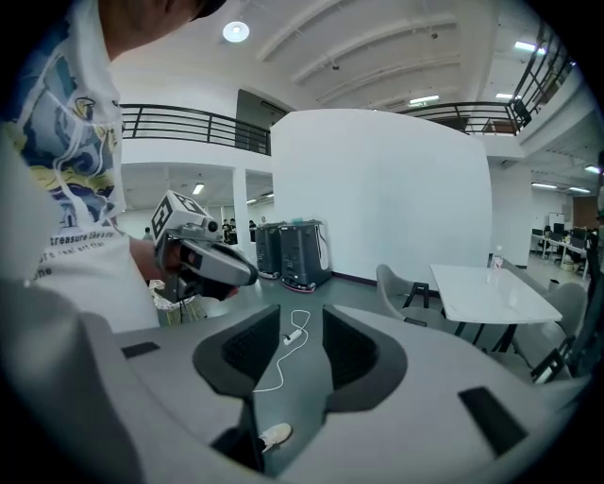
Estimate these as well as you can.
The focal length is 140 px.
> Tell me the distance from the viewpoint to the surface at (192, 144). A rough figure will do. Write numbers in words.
Two hundred twelve centimetres.
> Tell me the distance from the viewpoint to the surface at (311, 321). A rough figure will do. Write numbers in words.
One hundred forty-seven centimetres.
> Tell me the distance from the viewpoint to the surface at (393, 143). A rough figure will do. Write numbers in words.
One hundred fifty-nine centimetres.
